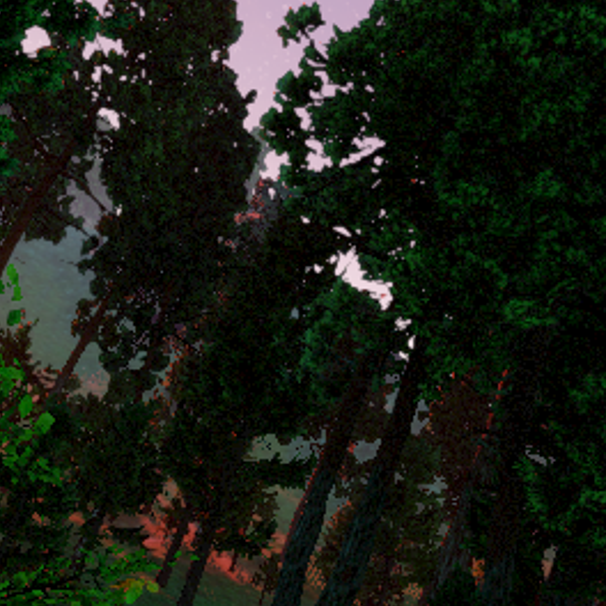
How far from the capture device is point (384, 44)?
62.4ft

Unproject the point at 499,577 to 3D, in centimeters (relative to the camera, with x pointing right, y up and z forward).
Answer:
(399, -593, 1814)

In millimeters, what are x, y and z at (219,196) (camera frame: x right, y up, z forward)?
(-5926, 7248, 48382)

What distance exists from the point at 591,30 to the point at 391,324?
848 centimetres

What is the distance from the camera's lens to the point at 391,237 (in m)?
21.3

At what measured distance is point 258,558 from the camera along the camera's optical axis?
67081 mm

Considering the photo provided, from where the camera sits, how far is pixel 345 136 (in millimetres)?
22016

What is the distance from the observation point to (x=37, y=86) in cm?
1315

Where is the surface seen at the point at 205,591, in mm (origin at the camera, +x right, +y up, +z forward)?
(-6980, -18711, 49776)

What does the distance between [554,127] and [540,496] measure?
9.83 metres

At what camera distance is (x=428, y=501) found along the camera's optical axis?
52.6 m

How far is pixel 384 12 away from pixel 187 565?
148 ft

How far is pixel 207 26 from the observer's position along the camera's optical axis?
44611 mm

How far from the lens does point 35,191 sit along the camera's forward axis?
1668 inches

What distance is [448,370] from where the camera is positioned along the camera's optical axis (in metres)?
18.9
